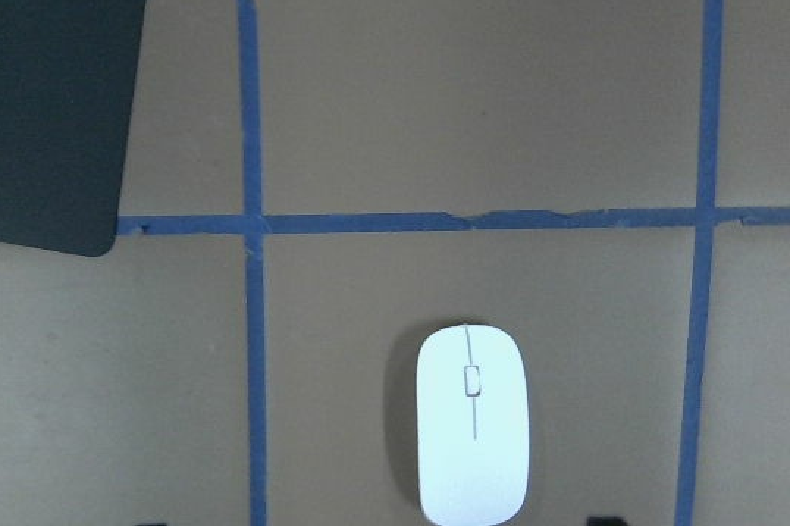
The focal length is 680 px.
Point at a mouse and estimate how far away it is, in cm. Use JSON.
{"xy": [472, 393], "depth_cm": 35.3}
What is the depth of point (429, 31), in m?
0.349
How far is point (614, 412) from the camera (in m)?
0.377
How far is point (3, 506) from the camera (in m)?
0.388
